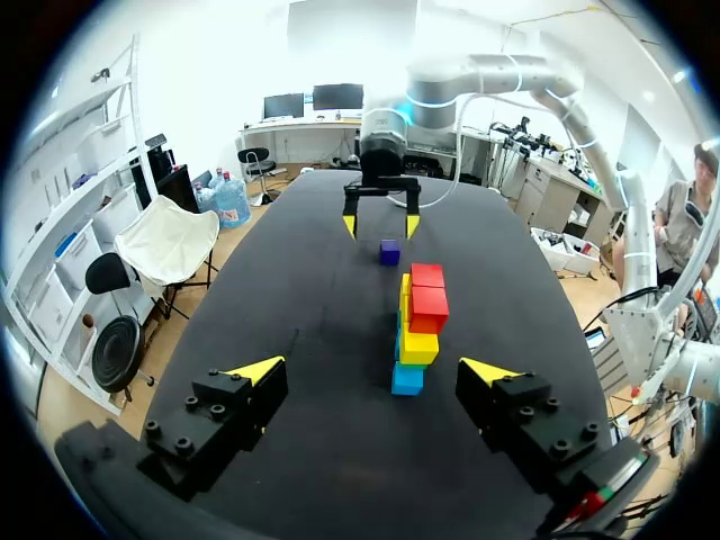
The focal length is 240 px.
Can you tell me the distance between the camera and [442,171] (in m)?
2.647

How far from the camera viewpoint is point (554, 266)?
160.6 centimetres

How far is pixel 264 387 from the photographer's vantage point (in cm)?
8.1

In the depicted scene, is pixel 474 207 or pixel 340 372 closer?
pixel 340 372

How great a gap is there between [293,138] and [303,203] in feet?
10.136

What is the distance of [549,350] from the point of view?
284 mm

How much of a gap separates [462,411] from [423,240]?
13.17 inches

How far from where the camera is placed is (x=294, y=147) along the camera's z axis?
298.8cm

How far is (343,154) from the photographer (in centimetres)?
302.6

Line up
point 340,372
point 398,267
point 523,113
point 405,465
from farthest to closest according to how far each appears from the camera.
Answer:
point 523,113
point 398,267
point 340,372
point 405,465

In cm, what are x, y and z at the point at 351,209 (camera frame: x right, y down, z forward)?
(-3.3, -11.2, 39.7)

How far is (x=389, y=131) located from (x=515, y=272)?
0.373 meters

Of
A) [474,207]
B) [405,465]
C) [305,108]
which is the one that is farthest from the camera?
[305,108]

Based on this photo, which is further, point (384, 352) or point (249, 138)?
point (249, 138)

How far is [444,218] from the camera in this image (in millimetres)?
542

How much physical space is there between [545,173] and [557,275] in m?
0.870

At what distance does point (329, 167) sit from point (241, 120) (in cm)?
140.2

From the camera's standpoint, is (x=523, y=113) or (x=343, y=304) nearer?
(x=343, y=304)

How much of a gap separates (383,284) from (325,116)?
9.426 ft

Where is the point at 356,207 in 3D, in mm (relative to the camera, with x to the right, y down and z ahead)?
(-26, -117, 400)

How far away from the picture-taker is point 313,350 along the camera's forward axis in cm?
28.5

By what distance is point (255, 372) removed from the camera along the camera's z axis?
8.4 centimetres

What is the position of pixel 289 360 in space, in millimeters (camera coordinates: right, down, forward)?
(-102, 107, 272)
